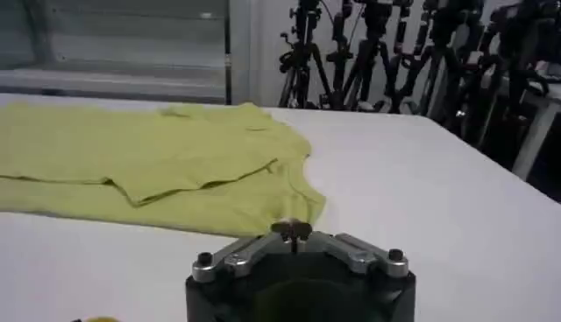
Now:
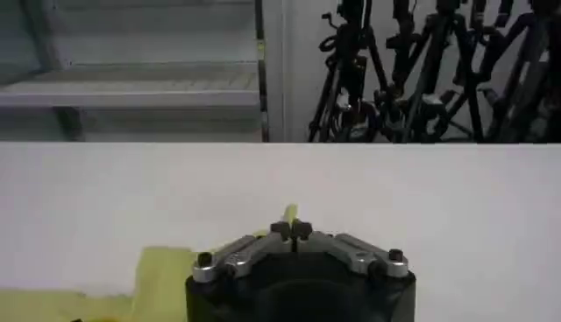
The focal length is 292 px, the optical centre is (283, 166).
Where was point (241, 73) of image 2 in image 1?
[211, 75]
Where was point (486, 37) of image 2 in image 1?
[407, 61]
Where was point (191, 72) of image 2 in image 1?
[172, 71]
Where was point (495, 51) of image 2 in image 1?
[414, 72]
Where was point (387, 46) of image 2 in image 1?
[328, 60]
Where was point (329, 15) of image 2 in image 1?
[285, 34]
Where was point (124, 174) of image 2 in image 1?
[127, 112]
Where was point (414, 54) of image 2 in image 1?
[349, 68]
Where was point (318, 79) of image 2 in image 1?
[280, 87]
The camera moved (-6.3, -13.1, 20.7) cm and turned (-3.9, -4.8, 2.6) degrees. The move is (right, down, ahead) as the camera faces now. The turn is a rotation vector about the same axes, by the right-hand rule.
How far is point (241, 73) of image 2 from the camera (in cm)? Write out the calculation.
In image 1: (211, 75)
Lens distortion: small
With the camera's turn undone = (211, 75) rotated by (3.9, 4.8, -2.6) degrees = (231, 57)
Shift in y = 57 − 73 = -16 px
Pixels from centre = 57 − 166 = -109 px
Depth = (focal length × move down − pixels from centre × move ahead) ÷ shift = (292 × (-13.1) − (-109) × 20.7) ÷ (-16) = (-3825.2 − (-2256.3)) ÷ (-16) = -1568.9 ÷ (-16) = 98.1 cm
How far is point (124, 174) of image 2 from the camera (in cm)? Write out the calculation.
In image 1: (127, 112)
Lens distortion: small
With the camera's turn undone = (127, 112) rotated by (3.9, 4.8, -2.6) degrees = (153, 100)
Shift in y = 100 − 174 = -74 px
Pixels from centre = 100 − 166 = -66 px
Depth = (focal length × move down − pixels from centre × move ahead) ÷ shift = (292 × (-13.1) − (-66) × 20.7) ÷ (-74) = (-3825.2 − (-1366.2)) ÷ (-74) = -2459 ÷ (-74) = 33.2 cm
